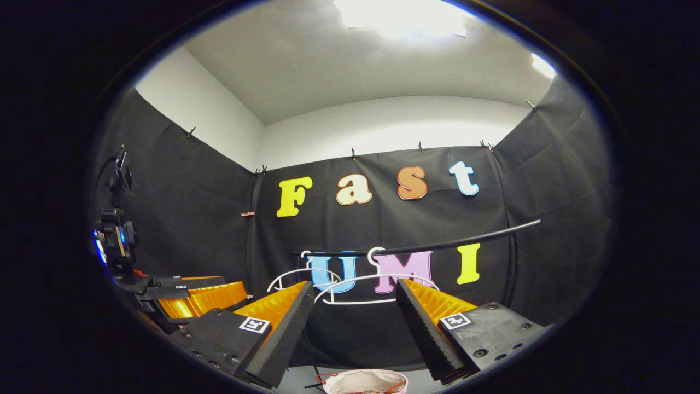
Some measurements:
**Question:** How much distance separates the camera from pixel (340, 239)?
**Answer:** about 1.014 m

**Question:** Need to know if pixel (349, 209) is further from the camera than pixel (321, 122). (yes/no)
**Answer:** no

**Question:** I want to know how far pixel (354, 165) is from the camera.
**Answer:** about 1.185 m

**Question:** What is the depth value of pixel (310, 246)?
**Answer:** about 1.022 m

